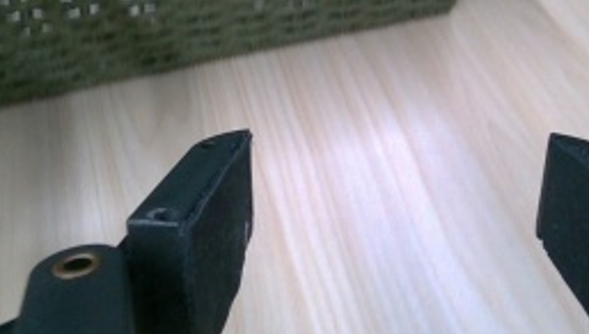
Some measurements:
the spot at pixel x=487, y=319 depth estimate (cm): 22.6
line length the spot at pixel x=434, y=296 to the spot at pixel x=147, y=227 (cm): 19.2
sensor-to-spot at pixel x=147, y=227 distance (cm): 6.7
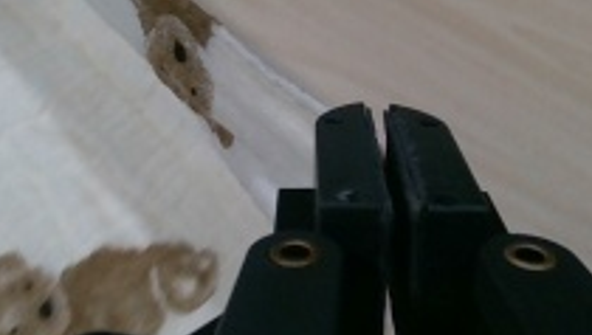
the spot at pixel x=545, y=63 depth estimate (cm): 22.2
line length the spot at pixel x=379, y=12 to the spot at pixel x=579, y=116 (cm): 8.6
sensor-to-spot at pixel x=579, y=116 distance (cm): 20.8
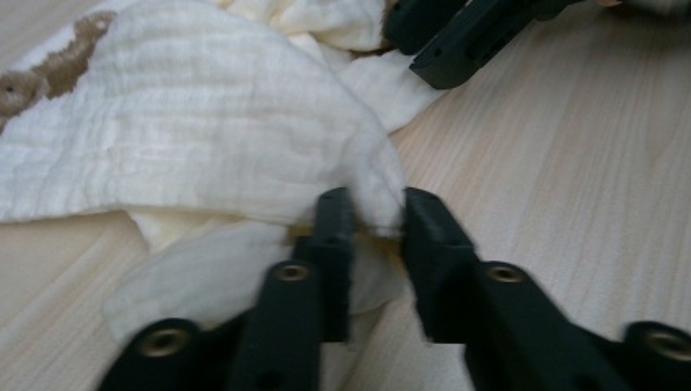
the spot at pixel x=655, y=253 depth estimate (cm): 12.8
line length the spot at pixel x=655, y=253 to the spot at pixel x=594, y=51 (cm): 10.6
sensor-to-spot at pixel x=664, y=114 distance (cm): 15.9
